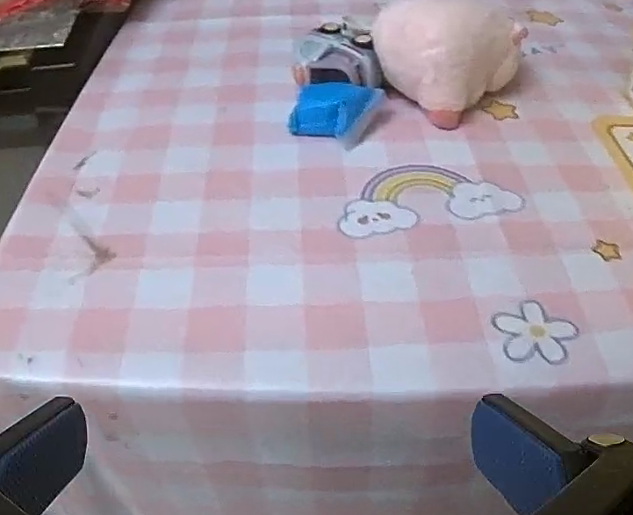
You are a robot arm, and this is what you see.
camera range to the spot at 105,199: 35 centimeters
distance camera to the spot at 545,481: 11 centimeters
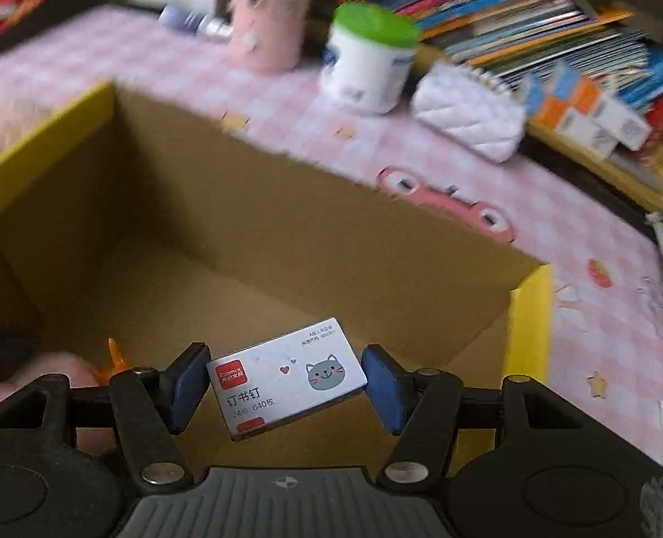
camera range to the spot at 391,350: 25 centimeters
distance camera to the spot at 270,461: 20 centimeters
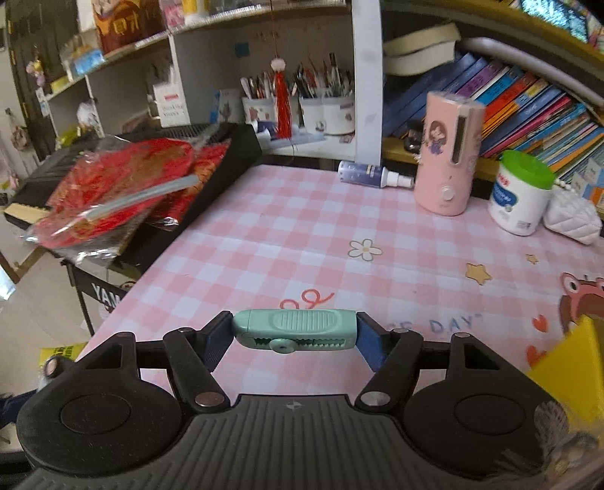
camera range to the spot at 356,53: 32 centimeters
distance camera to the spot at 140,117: 76 centimeters
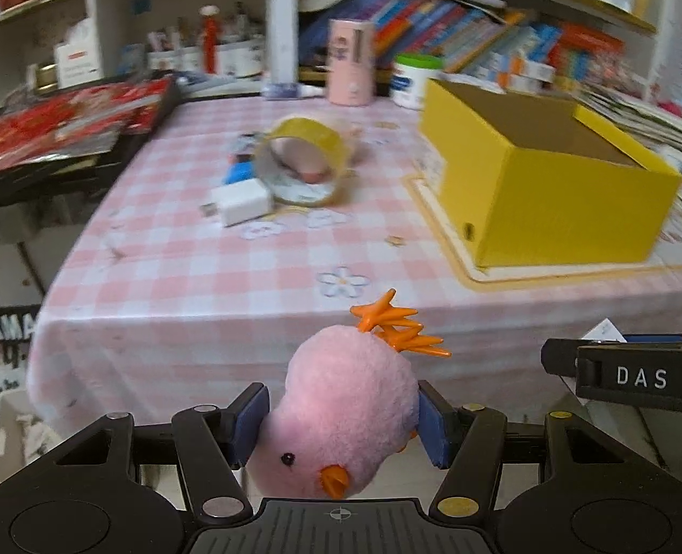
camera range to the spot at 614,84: 78 centimeters
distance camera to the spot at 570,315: 34 centimeters
